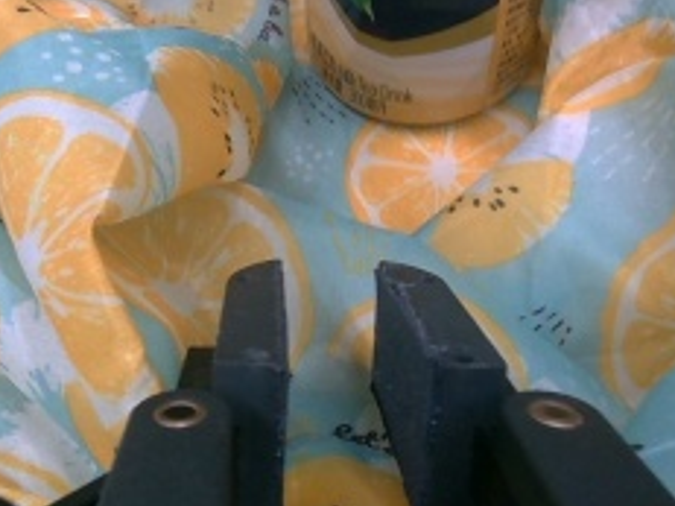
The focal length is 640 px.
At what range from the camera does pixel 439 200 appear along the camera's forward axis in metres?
0.160

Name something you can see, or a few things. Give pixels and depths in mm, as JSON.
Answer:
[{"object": "cloth", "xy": [21, 217], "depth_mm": 100}]

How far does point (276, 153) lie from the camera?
0.167 meters

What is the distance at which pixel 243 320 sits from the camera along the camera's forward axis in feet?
0.264

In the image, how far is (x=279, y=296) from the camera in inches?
3.38

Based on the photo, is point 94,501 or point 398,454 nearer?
point 94,501

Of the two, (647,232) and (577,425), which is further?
(647,232)

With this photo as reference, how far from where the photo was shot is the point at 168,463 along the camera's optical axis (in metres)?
0.059

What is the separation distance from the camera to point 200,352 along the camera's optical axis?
8.8 cm

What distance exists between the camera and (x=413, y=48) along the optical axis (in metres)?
0.145

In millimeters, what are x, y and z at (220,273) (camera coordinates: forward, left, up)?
(106, 20, -3)

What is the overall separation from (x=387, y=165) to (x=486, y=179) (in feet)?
0.127

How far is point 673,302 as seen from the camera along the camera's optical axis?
0.116 meters

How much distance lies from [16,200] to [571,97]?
10.8 centimetres

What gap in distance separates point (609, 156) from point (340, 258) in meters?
0.056

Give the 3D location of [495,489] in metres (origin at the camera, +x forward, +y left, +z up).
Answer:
(0.074, -0.018, -0.027)

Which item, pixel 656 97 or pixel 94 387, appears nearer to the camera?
pixel 94 387

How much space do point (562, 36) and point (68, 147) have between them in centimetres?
10.3
